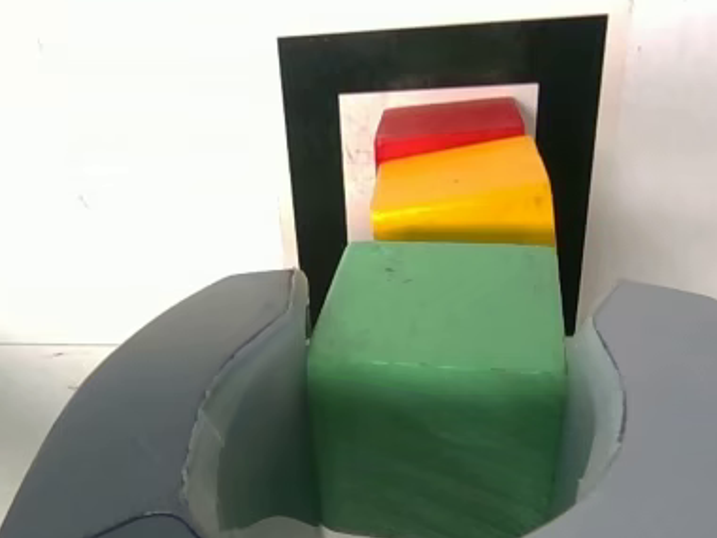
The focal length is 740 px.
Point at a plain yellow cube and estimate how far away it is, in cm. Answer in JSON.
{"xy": [480, 193], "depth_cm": 16.5}
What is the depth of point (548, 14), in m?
0.213
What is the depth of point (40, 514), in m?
0.077
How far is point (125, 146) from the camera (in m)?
0.253
